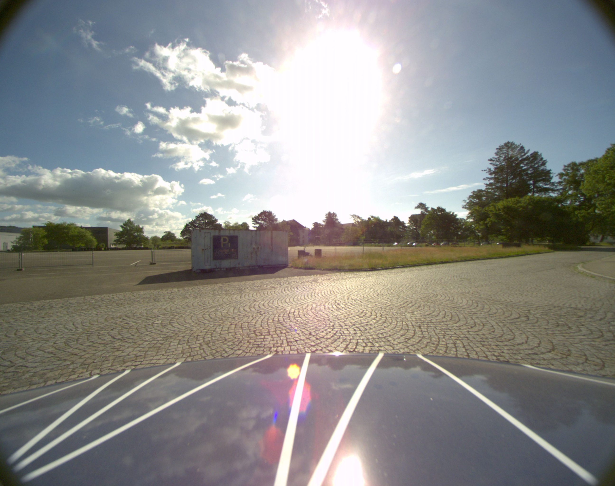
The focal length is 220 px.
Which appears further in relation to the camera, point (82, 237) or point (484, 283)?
point (82, 237)

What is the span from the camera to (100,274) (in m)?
13.0

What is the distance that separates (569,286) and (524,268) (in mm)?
6199

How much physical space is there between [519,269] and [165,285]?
20061 millimetres

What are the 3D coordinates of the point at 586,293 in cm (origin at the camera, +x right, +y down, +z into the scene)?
(955, 167, 743)

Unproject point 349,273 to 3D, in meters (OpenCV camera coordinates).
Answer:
(2.45, 1.70, 12.87)

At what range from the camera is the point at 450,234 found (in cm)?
5729

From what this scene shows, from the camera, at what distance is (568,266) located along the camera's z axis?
52.0ft

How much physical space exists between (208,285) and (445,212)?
65132mm

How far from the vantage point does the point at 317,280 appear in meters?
10.6

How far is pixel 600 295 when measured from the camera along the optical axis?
7.17m

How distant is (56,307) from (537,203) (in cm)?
6520

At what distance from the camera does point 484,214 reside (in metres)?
51.5

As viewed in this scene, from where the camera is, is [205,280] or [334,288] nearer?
[334,288]

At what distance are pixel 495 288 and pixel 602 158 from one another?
160 feet

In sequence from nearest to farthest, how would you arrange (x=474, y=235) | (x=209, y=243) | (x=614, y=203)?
(x=209, y=243)
(x=614, y=203)
(x=474, y=235)

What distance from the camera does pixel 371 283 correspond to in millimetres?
9466

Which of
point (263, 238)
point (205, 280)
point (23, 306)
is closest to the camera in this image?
point (23, 306)

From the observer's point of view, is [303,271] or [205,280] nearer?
[205,280]

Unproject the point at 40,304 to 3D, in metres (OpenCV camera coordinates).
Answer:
(-8.33, 1.84, 6.70)

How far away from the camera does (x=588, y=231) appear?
67.2 m

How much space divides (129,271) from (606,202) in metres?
61.7

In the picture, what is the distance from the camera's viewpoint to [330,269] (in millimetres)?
13653
